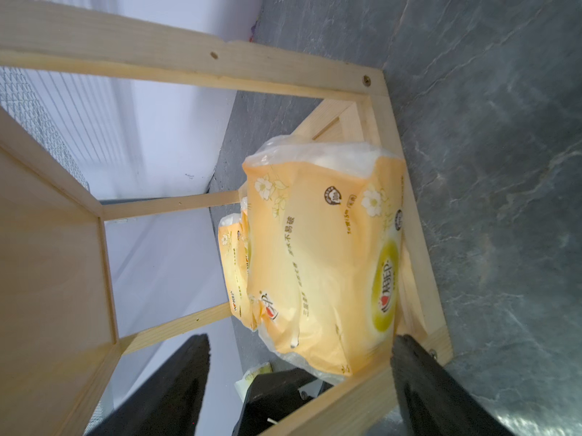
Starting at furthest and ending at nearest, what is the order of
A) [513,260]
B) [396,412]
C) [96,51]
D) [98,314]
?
[98,314] → [396,412] → [513,260] → [96,51]

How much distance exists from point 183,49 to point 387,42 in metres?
0.126

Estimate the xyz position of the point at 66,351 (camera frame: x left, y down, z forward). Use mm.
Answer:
(163, 91, 184)

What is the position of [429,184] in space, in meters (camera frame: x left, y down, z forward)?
(-0.083, -0.019, 0.143)

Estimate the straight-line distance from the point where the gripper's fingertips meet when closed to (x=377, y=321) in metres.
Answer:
0.048

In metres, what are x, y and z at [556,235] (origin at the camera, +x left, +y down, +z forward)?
(-0.112, 0.007, 0.100)

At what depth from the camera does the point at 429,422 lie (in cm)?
6.6

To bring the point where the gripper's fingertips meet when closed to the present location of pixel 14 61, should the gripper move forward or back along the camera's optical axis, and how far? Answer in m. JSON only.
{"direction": "back", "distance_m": 0.019}

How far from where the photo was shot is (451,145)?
13.0 centimetres

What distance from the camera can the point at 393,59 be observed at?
15.0cm

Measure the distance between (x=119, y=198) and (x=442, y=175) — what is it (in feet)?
2.813

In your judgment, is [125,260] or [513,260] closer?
[513,260]

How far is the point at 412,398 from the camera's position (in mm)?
75

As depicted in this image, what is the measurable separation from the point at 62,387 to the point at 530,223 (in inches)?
11.34

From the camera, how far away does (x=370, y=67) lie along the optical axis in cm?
16.7

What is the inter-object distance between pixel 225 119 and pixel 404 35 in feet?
1.362

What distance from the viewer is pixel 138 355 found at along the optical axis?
65.2cm

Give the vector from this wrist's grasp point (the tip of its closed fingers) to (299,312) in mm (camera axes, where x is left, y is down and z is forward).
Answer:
(-2, -1, 38)

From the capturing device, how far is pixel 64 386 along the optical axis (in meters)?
0.175

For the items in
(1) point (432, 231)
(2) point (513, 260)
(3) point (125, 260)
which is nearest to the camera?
(2) point (513, 260)

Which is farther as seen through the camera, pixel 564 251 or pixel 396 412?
pixel 396 412

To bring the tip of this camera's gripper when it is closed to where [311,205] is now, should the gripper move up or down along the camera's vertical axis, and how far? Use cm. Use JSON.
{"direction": "up", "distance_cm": 5.5}

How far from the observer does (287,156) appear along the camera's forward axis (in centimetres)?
14.2

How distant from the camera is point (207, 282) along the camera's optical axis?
75.2 cm

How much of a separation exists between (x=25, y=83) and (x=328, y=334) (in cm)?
50.9

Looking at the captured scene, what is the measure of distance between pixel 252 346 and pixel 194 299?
0.271 m

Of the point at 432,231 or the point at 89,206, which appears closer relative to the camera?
the point at 432,231
